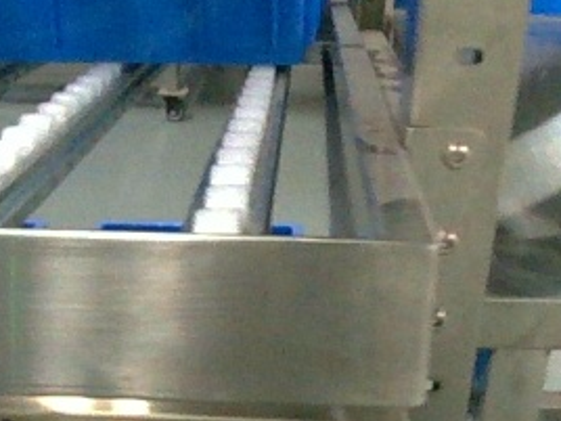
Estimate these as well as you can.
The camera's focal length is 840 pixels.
How distant is the surface at (549, 130) from the surface at (24, 179)? Roughly is fine. Use a full sentence. A straight line from the surface at (24, 179) to the surface at (549, 130) would be 18 in long.
quick q: the surface at (24, 179) under 9 in from the cam? nope
Do you think the surface at (5, 202) or the surface at (549, 130) is closer to the camera? Use a full sentence. Of the surface at (549, 130) and the surface at (5, 202), the one nearer the lens is the surface at (5, 202).
Estimate, in the real 3D scene, the distance from the surface at (457, 170) to the surface at (5, 89). Roughly is fine. Use a full sentence. Between the surface at (457, 170) and the surface at (5, 89), the distance is 22 in.
camera to the surface at (5, 89) distance pls
Roughly is fine. Use a full sentence. From the lens, the surface at (5, 89) is about 33 in away.
Is it more than 50 in from the camera to the surface at (549, 250)? nope
Please verify whether the lens is less than 28 in from the surface at (457, 170). yep
